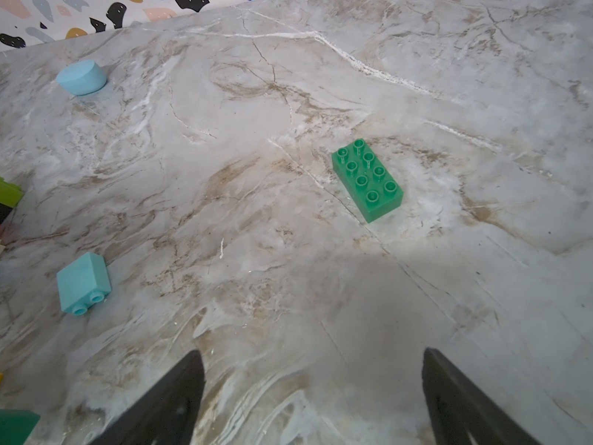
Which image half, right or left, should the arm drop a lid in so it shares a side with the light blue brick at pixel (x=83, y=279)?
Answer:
Left
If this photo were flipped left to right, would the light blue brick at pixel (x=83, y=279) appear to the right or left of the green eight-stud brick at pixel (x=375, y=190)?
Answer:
Right
